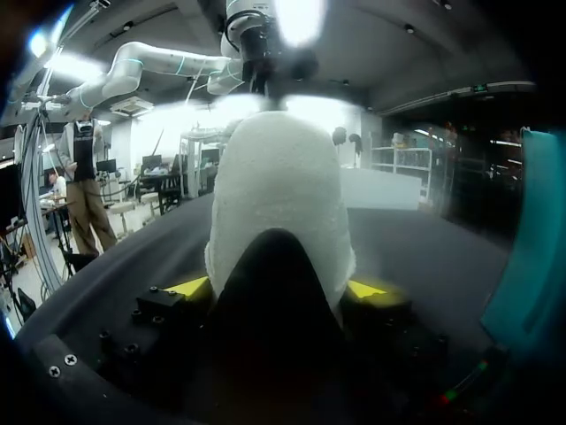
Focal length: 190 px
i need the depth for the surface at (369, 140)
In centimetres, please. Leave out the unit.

450

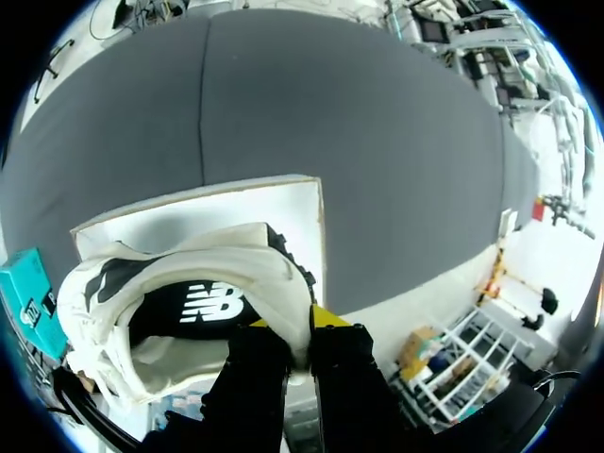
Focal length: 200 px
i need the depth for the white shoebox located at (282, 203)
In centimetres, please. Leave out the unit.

22

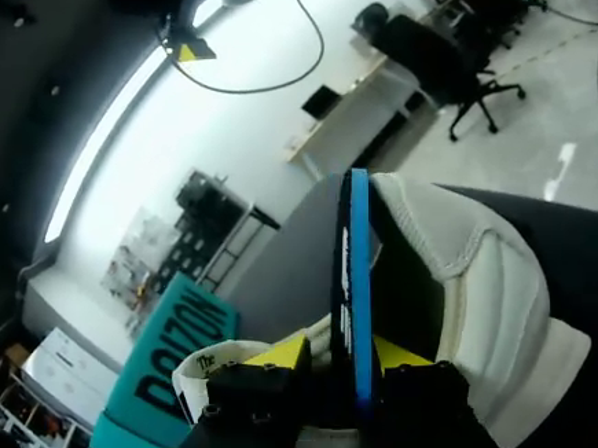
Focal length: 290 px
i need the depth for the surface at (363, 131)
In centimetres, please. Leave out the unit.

309

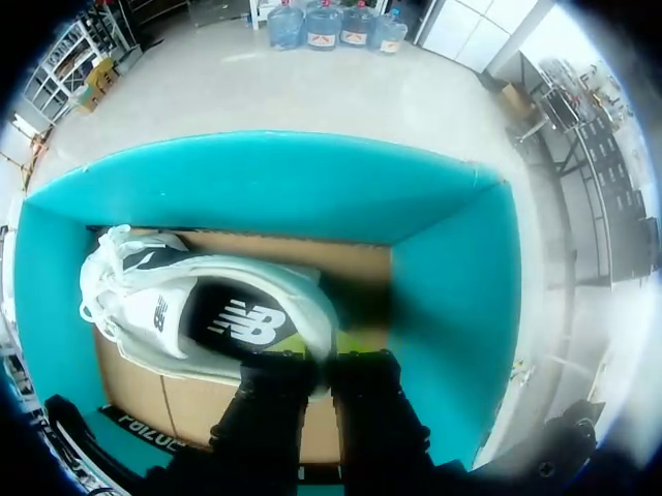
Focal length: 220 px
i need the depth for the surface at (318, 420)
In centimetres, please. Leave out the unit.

18

